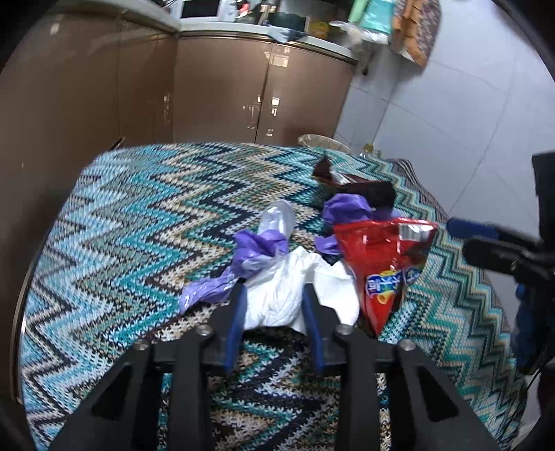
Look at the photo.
**Question:** Is it the white tissue at (277, 295) or the point at (329, 287) that's farther from the camera?
**Answer:** The point at (329, 287)

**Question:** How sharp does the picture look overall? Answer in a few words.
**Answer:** Slightly soft, not crisp

**Question:** Please give distance of the point at (136, 346) from the point at (428, 280). Use centimeters. Roughly is fine.
**Answer:** 25 centimeters

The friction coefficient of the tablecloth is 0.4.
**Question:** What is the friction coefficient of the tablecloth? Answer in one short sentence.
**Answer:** The tablecloth's friction coefficient is 0.4.

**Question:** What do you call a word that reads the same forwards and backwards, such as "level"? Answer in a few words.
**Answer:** A palindrome

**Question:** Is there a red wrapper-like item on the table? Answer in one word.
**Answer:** Yes

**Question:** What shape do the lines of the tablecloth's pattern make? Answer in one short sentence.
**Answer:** The lines make zigzags.

**Question:** Find the real distance, not the image one, between the point at (307, 76) and the white tissue at (277, 295). Use centimeters. Roughly is fine.
**Answer:** 110 centimeters

